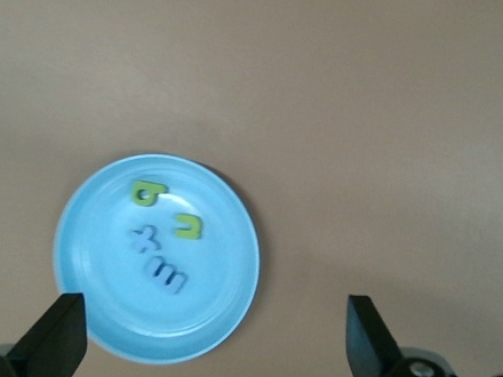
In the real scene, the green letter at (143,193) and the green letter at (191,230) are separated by 60 millimeters, point to point.
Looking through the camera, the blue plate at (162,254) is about 437 millimeters away.
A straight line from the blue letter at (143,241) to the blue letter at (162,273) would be 36 millimeters long.
